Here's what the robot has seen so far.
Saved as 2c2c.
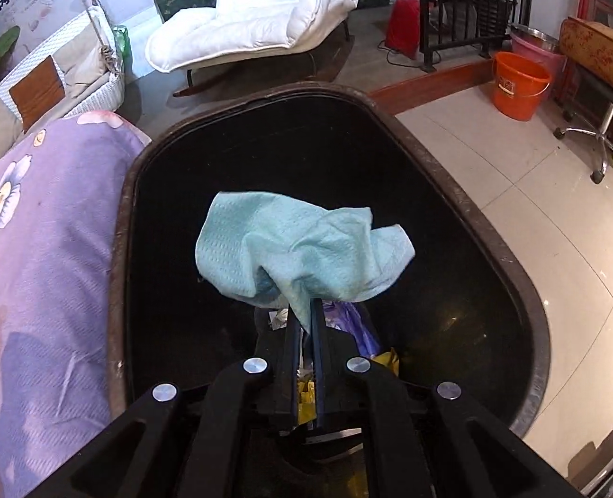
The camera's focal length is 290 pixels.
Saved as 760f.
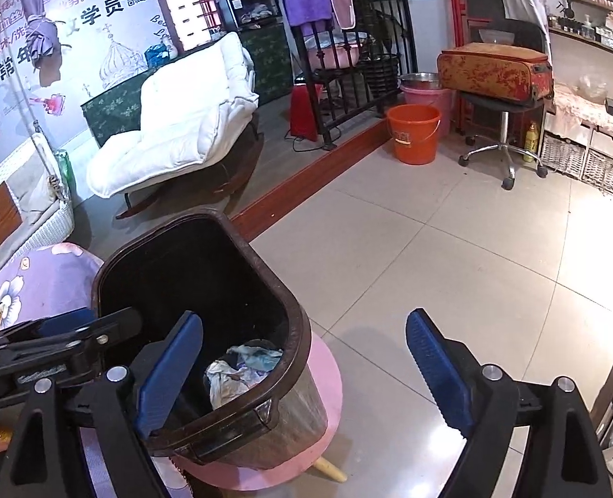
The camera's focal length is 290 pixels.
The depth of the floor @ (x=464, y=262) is 93 centimetres.
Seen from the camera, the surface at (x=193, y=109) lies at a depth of 148 centimetres.
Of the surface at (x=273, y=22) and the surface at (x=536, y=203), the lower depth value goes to the surface at (x=536, y=203).
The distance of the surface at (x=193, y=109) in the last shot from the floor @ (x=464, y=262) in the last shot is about 159 centimetres.
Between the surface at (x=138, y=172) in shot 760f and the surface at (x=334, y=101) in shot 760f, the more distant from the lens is the surface at (x=334, y=101) in shot 760f.
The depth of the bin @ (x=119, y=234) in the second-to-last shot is 16 centimetres.
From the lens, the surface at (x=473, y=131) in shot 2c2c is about 101 centimetres away.
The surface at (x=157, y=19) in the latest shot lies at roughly 174 centimetres from the camera.
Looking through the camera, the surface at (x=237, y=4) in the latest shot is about 188 centimetres away.
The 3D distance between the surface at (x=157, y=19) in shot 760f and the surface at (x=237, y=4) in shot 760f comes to 75 centimetres.
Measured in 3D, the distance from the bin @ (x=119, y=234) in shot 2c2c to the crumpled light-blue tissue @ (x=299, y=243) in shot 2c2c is 13 centimetres.
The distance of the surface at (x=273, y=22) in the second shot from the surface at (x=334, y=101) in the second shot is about 160 centimetres.
